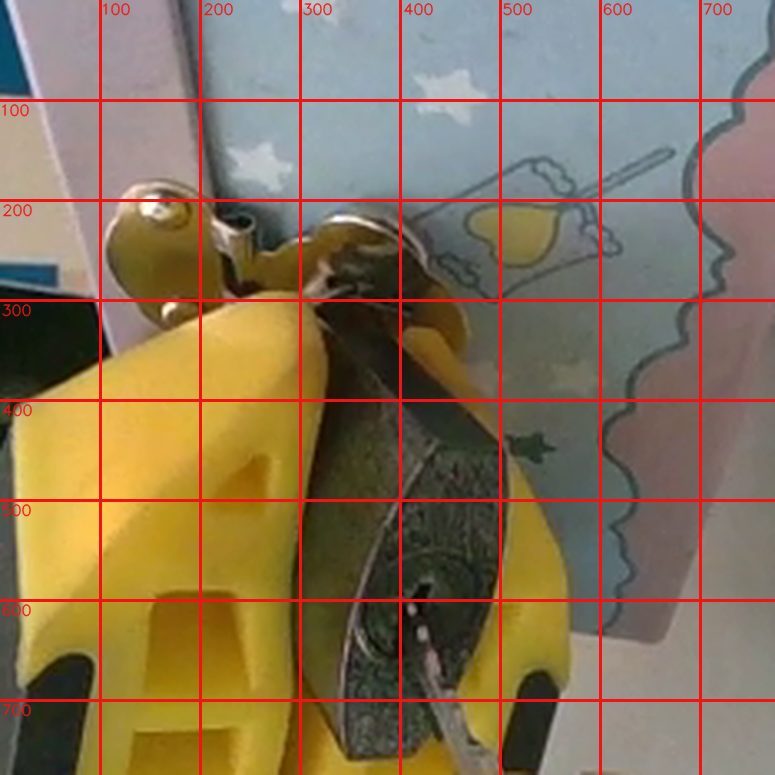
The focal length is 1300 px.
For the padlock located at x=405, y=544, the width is 1.9 centimetres.
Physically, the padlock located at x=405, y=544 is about 3.7 centimetres in length.
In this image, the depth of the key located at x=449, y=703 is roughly 12.0 centimetres.
